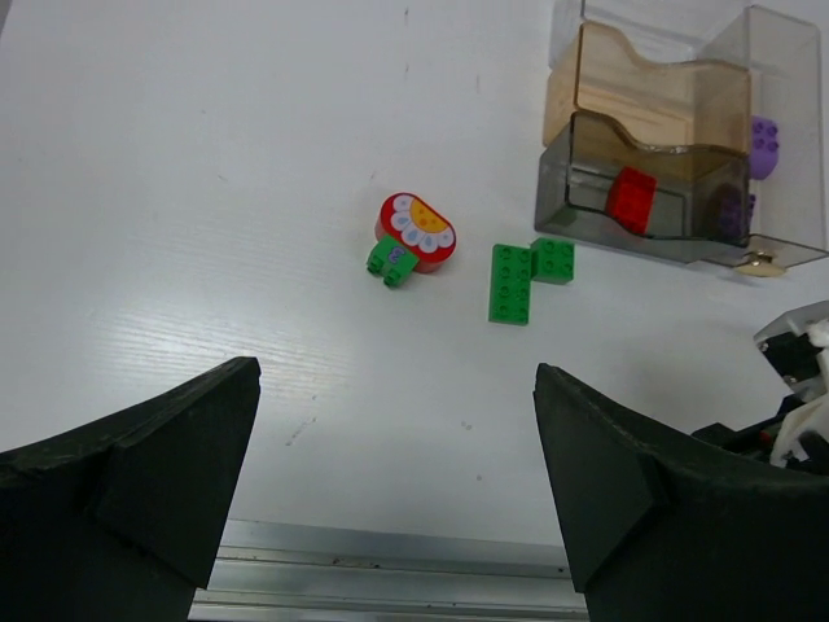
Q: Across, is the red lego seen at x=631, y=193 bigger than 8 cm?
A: no
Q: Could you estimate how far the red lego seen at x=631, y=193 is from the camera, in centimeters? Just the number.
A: 43.6
